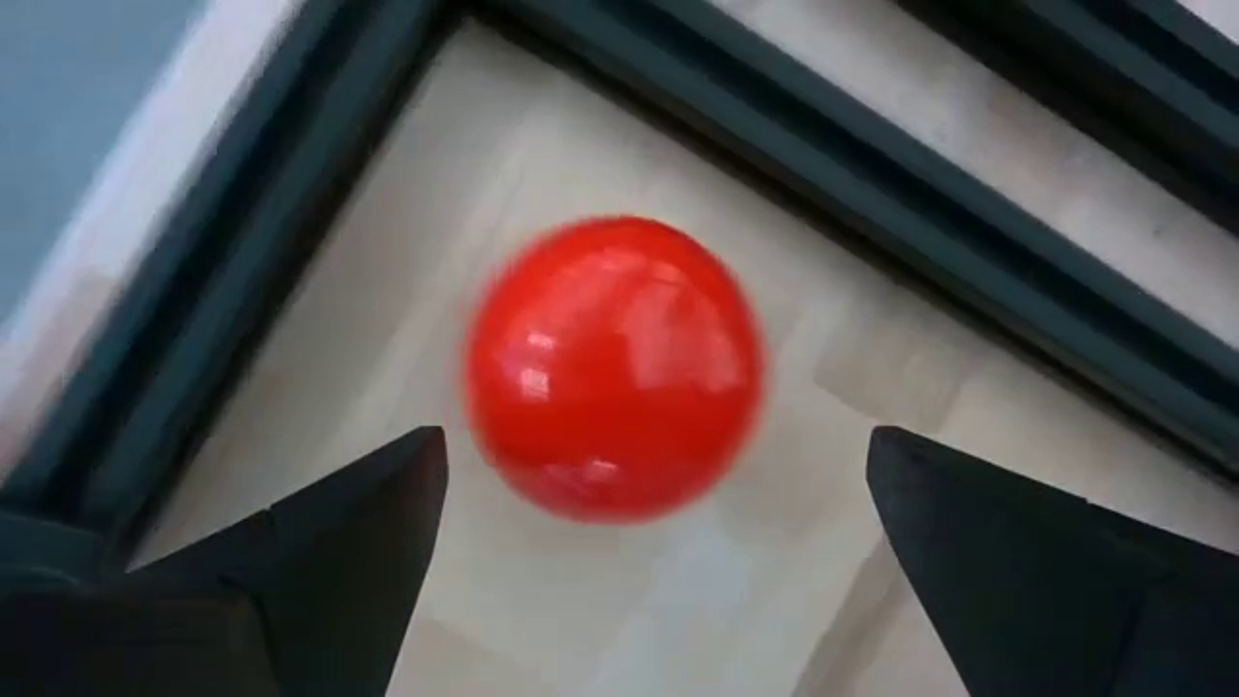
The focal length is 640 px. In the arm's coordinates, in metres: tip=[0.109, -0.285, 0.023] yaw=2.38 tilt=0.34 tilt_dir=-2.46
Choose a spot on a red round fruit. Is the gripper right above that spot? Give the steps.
Red round fruit: at (610, 368)
Spot straight below the gripper: (671, 444)
Error right in the picture ≈ -0.012 m
Error up in the picture ≈ 0.014 m
Picture right, in the arm's axes = (cos(yaw), sin(yaw)) = (cos(2.38), sin(2.38)) = (-0.724, 0.690)
Picture up, in the arm's axes = (-sin(yaw), cos(yaw)) = (-0.690, -0.724)
Move = error right · picture right + error up · picture up = -0.012 · (-0.724, 0.690) + 0.014 · (-0.690, -0.724) = (-0.001, -0.018) m
Target = tip + move = (0.109, -0.285) + (-0.001, -0.018) = (0.108, -0.303) m
Length of the move = √((-0.001)² + (-0.018)²) = 0.018 m
Lined up (within 0.02 m)? 0.018 < 0.02, so yes
